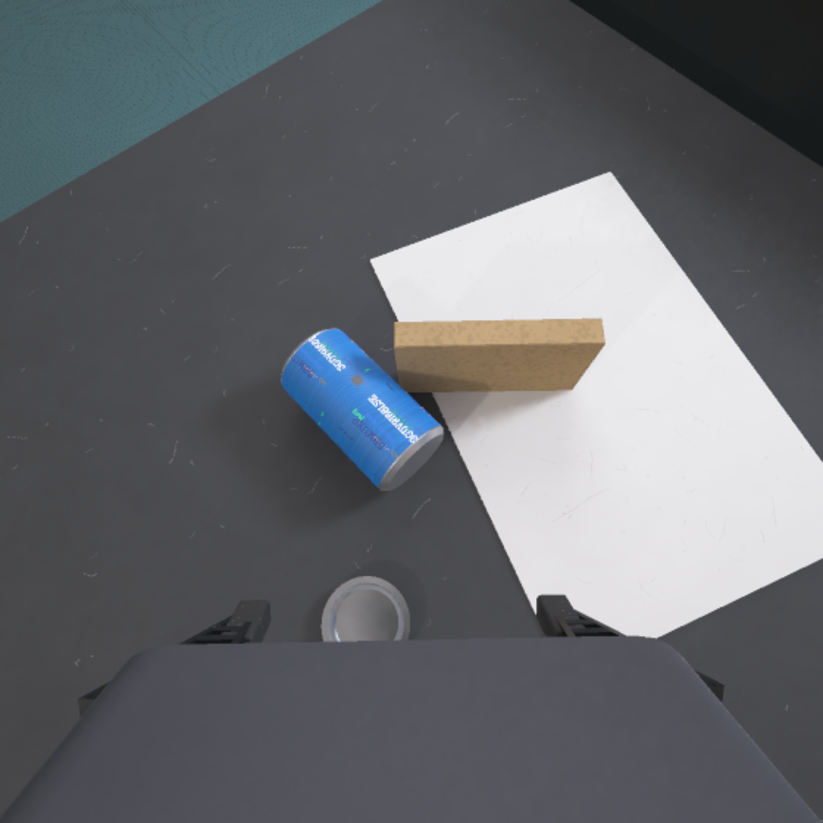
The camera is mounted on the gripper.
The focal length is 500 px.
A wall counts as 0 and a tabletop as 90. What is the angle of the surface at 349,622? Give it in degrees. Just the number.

90

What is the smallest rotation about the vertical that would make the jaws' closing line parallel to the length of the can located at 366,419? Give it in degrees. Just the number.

47

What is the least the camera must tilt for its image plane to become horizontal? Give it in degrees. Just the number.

20

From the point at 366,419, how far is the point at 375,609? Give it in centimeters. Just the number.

14

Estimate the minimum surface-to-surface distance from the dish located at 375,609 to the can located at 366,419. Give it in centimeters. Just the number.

6

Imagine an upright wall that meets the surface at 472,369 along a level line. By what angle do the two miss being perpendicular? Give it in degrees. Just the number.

90

